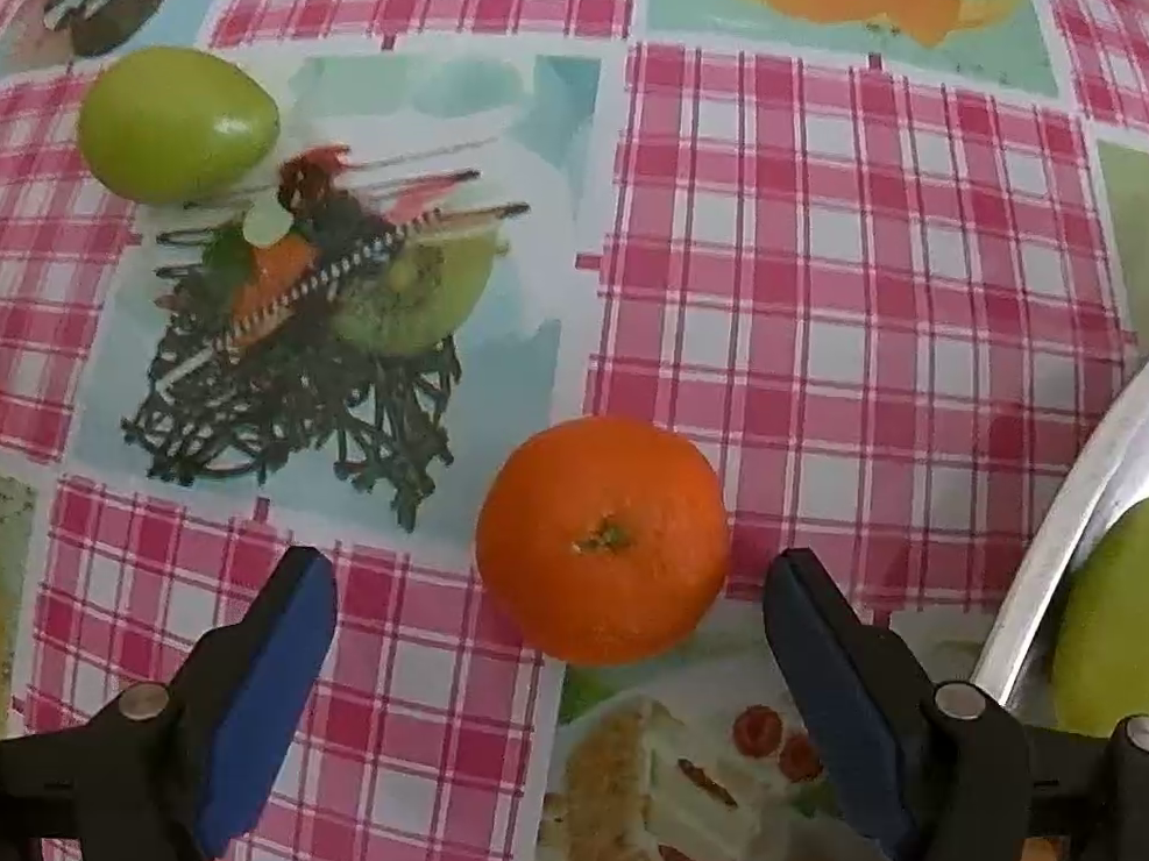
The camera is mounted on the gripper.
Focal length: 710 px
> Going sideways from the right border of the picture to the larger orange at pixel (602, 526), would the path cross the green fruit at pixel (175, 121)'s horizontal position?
no
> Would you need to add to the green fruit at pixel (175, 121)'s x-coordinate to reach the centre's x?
yes
